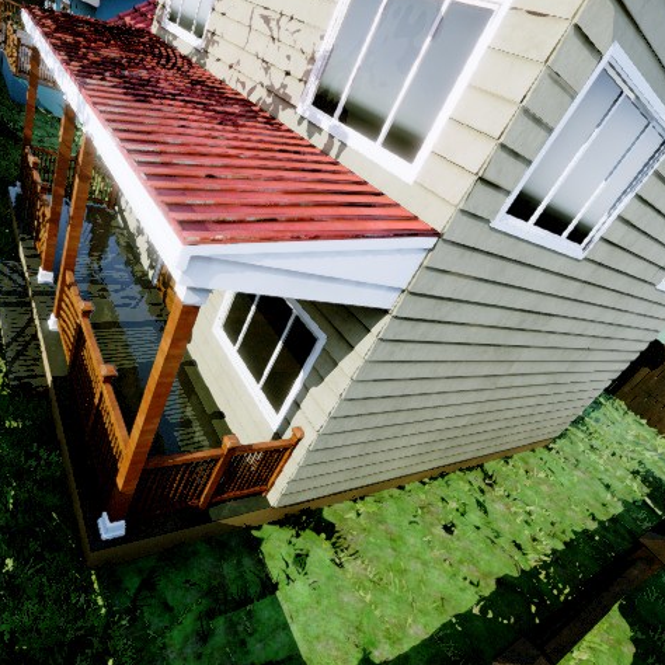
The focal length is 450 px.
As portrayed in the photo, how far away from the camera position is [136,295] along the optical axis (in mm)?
7449

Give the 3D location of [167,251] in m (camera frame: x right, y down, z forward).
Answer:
(-0.97, -0.47, 2.59)

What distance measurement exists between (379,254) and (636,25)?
2.33 meters

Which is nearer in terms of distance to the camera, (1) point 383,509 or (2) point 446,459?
(1) point 383,509

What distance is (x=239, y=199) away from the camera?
3.06 metres

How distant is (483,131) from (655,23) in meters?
1.39

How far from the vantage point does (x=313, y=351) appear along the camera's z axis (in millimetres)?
4704

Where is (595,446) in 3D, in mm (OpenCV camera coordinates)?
(6647, 2947, 11845)

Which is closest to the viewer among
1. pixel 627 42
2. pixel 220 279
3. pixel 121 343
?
pixel 220 279

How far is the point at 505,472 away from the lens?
8930 millimetres

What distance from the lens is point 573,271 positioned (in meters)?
5.38

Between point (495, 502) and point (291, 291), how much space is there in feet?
21.5

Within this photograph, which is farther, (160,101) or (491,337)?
(491,337)

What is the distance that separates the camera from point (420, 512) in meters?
6.77

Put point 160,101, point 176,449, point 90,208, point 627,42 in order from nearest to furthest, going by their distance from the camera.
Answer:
point 627,42, point 160,101, point 176,449, point 90,208

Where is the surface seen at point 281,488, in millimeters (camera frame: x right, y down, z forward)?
(-593, 1789, 4992)

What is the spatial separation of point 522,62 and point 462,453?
593 cm

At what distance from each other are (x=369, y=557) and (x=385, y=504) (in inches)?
41.3

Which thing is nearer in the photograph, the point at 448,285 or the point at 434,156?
the point at 434,156

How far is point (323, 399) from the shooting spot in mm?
4550

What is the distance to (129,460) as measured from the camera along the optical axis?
350 cm

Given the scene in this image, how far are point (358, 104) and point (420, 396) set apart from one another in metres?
3.16

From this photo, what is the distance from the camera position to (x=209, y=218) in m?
2.71
